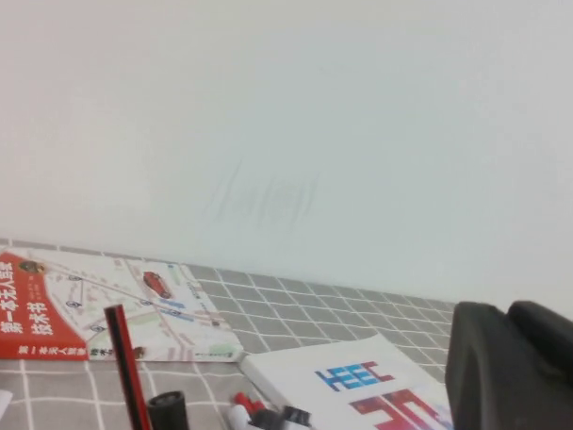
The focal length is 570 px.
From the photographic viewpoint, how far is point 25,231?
63.4cm

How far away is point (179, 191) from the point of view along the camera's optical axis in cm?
69.3

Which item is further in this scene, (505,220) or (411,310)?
(505,220)

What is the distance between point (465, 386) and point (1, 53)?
581 millimetres

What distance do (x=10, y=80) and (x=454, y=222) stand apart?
2.139ft

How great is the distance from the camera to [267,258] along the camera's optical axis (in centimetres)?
78.5

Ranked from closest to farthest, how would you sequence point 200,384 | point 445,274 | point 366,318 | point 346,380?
point 200,384 → point 346,380 → point 366,318 → point 445,274

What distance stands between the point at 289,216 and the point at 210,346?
289 millimetres

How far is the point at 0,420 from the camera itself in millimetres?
366

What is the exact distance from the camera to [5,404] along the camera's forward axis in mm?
381

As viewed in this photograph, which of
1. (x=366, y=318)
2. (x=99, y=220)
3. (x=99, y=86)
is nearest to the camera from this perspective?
(x=99, y=86)

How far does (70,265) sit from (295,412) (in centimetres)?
39.2

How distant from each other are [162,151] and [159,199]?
0.196 feet

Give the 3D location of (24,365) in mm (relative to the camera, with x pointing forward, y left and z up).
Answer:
(428, 197, -113)

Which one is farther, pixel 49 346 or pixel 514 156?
pixel 514 156

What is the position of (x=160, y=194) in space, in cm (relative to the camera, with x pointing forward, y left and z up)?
(68.5, 15.1, 2.4)

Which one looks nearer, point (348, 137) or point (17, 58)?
point (17, 58)

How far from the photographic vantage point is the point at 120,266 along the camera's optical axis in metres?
0.61

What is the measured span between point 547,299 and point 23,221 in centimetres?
91.4

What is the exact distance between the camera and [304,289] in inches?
31.11

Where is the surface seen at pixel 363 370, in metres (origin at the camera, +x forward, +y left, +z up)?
(0.591, -0.079, -0.161)

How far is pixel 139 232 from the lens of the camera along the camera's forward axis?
2.269ft

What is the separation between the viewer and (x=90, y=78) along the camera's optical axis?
23.75 inches
